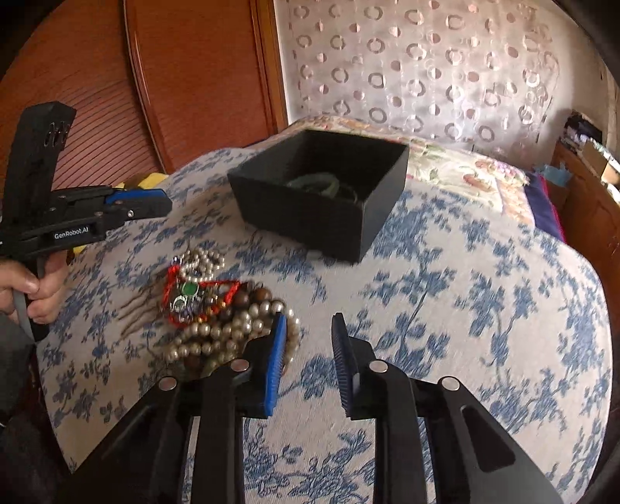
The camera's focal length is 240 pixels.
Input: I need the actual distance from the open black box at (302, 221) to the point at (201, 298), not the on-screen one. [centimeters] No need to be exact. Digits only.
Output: 10
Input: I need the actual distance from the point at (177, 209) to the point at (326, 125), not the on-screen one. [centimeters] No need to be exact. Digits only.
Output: 117
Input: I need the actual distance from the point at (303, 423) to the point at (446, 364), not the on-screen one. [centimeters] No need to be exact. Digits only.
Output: 9
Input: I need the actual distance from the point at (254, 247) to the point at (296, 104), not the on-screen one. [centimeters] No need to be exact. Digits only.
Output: 230
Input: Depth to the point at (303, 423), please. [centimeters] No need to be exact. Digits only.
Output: 11
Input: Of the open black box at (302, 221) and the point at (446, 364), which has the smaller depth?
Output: point at (446, 364)
